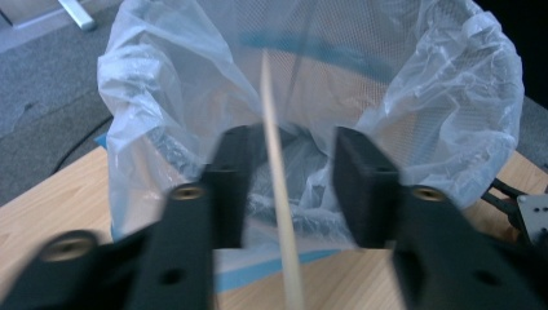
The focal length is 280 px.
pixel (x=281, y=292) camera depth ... 0.35 m
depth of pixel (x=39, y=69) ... 1.20 m
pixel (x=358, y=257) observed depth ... 0.38 m
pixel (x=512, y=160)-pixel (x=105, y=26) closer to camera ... pixel (x=512, y=160)
